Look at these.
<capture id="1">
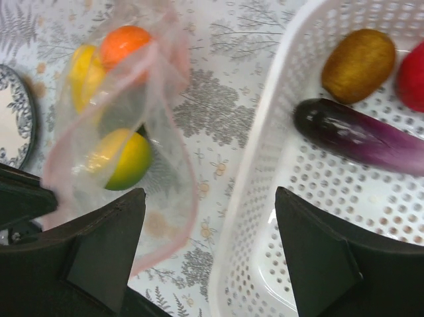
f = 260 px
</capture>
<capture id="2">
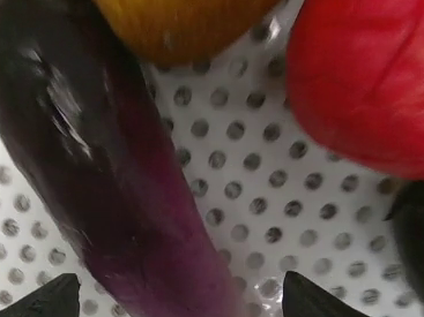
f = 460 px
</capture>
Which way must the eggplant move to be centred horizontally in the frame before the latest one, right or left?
left
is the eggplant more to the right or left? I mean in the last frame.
left
